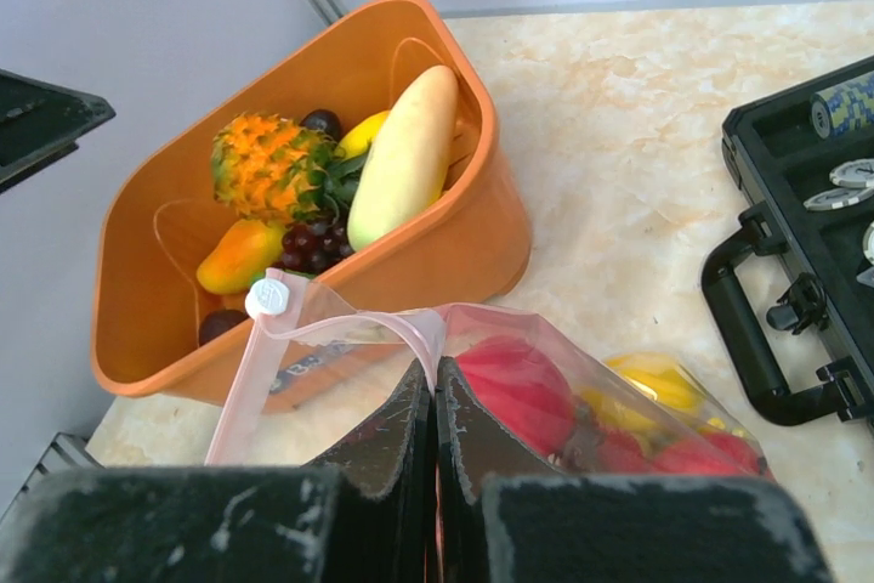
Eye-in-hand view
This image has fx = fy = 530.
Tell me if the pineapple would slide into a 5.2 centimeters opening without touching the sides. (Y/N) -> N.
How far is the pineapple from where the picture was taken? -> 44.6 centimeters.
